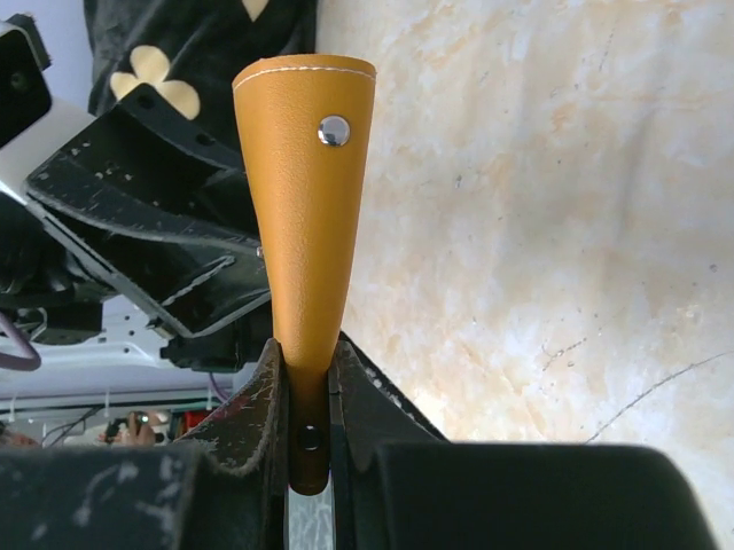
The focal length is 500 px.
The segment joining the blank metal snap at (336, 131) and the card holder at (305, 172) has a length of 0.011 m.
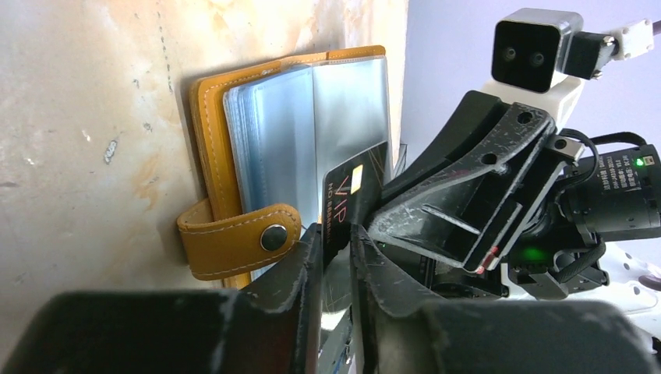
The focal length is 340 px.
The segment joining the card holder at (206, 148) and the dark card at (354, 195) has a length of 0.060 m.
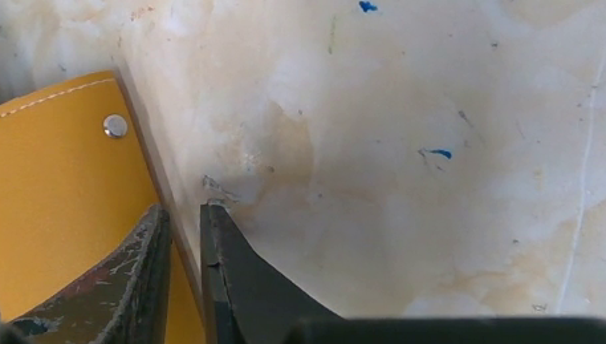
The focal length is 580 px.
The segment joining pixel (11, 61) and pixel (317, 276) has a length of 0.119 m.
